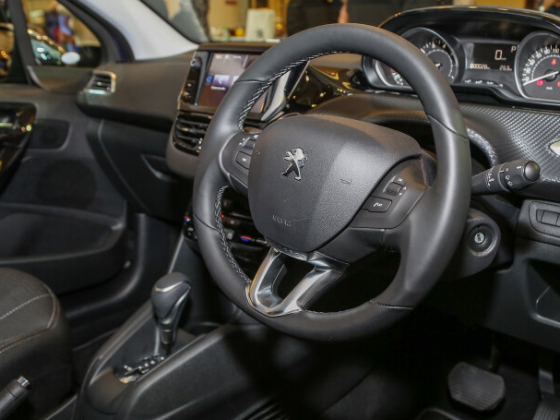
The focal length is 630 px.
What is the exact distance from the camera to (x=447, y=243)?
0.80 meters

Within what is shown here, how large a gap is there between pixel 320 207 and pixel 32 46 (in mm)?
1922

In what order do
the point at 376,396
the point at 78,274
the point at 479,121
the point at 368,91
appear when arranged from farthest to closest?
1. the point at 78,274
2. the point at 376,396
3. the point at 368,91
4. the point at 479,121

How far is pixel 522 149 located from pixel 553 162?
0.06m

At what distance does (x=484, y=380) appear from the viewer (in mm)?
1789

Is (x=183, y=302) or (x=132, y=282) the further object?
(x=132, y=282)

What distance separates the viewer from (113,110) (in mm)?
2160

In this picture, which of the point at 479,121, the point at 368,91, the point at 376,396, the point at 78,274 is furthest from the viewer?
the point at 78,274

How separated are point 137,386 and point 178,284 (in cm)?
25

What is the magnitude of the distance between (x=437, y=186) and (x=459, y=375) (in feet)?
3.92

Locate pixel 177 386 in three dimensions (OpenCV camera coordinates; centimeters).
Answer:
(-23, 40, 142)

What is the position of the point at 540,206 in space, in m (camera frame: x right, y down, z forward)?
(0.51, -0.01, 1.20)

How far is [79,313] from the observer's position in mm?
2280

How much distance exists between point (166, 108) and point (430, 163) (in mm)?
1180

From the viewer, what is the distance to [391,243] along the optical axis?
869mm

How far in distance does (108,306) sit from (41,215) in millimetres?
423

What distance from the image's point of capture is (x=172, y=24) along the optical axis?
7.48ft

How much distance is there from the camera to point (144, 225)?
2.43 metres

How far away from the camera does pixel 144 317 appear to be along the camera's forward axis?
1.66 metres

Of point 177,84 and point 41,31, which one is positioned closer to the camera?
point 177,84

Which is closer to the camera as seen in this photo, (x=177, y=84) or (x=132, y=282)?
(x=177, y=84)

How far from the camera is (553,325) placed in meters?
1.27

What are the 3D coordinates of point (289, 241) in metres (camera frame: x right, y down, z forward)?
(0.01, 0.05, 0.94)
